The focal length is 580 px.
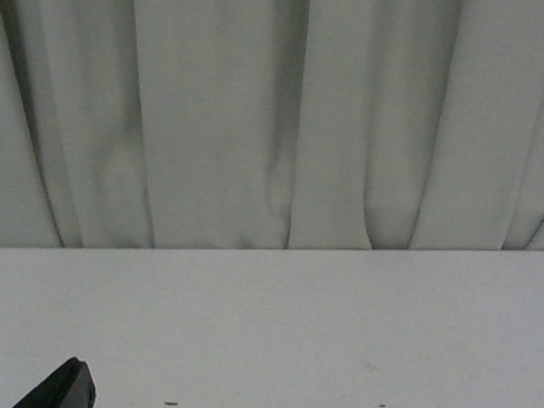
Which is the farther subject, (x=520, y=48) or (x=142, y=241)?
(x=142, y=241)

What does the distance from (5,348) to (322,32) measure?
0.376 meters

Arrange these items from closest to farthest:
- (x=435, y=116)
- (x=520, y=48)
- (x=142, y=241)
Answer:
1. (x=520, y=48)
2. (x=435, y=116)
3. (x=142, y=241)

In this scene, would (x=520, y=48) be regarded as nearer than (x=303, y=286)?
Yes

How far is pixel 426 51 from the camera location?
1.671 ft

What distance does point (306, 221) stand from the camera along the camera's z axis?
0.594 meters

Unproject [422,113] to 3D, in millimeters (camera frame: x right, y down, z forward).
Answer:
(138, -83, 538)

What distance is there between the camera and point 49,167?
575 mm

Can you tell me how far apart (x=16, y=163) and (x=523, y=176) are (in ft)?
1.614

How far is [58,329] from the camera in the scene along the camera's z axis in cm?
49.9

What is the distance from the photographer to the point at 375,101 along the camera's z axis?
52.6cm

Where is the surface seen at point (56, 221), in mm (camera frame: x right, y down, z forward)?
(-231, 19, 609)

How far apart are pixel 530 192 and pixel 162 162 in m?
0.363

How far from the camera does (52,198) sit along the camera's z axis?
1.947ft

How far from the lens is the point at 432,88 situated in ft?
1.724

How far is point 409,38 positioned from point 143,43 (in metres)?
0.225

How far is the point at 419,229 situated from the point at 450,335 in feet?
0.438

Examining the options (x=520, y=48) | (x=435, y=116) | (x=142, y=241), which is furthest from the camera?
(x=142, y=241)

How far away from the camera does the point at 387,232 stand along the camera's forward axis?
61.1 cm

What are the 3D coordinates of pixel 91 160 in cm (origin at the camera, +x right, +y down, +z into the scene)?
(-17.7, -4.2, 56.0)

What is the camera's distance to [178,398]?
430mm

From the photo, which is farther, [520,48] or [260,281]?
[260,281]

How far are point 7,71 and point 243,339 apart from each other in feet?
1.035
